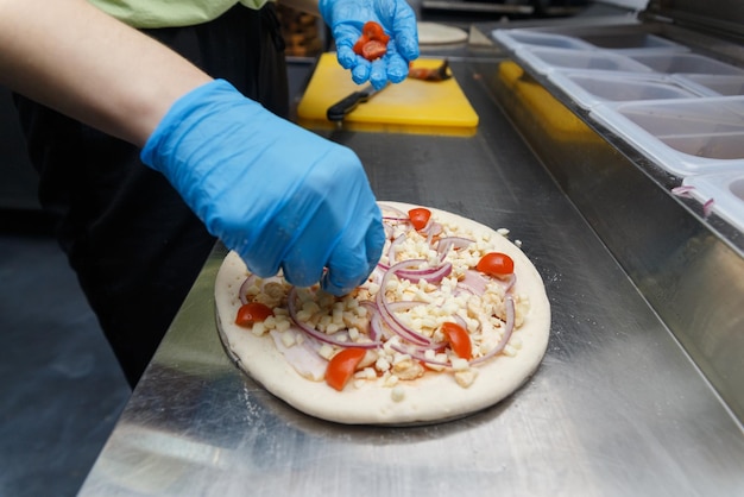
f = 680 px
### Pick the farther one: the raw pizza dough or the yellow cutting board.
yellow cutting board

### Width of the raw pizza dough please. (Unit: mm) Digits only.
247

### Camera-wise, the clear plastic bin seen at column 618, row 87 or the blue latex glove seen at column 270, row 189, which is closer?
blue latex glove

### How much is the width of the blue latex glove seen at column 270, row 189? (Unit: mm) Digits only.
108

